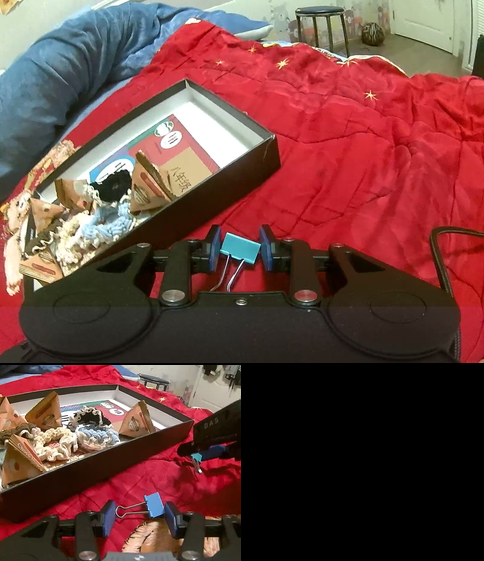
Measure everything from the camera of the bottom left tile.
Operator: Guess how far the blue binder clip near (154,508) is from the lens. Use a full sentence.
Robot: The distance between the camera and the blue binder clip near (154,508) comes out to 156 millimetres.
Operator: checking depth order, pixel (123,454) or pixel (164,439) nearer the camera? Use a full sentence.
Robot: For pixel (123,454) versus pixel (164,439), closer to the camera is pixel (123,454).
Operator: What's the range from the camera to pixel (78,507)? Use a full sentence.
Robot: The depth at pixel (78,507) is 162 millimetres.
